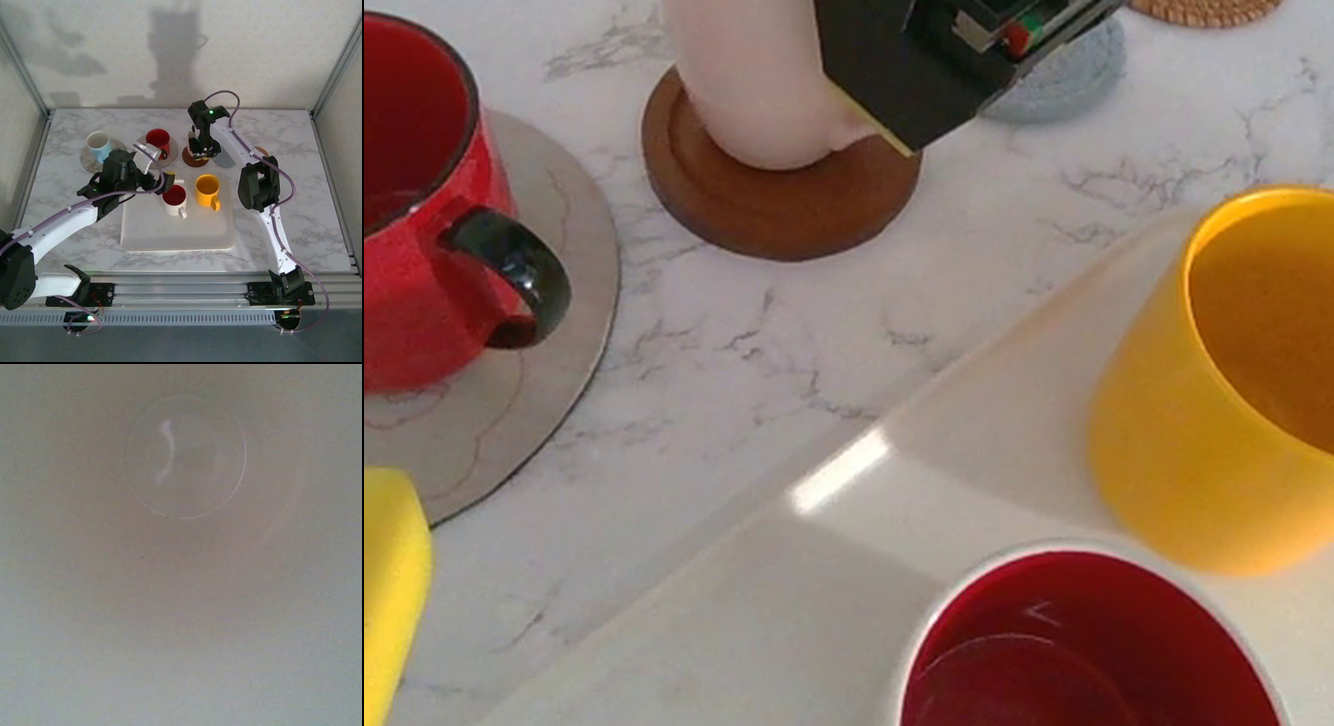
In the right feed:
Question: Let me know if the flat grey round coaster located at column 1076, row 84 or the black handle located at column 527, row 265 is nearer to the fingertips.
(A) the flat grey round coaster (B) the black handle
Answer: B

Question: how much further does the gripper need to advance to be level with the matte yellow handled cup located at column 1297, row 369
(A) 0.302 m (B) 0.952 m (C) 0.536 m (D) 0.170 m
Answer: D

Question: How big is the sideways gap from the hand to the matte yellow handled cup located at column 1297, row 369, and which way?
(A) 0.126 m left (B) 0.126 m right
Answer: B

